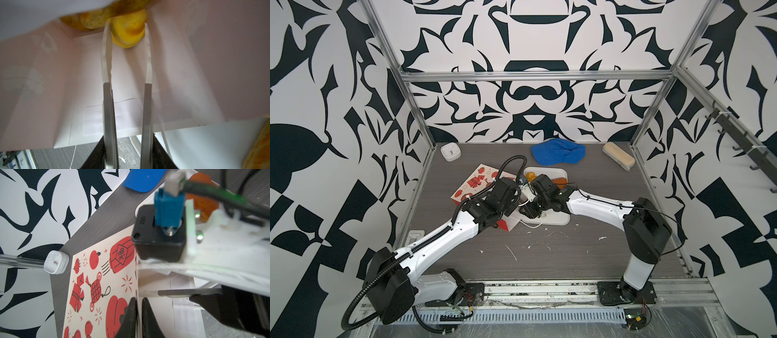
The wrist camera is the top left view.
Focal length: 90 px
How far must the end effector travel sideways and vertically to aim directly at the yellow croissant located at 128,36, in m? 0.001 meters right and 0.085 meters up.
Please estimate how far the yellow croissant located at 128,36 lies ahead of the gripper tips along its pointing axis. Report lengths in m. 0.091 meters.
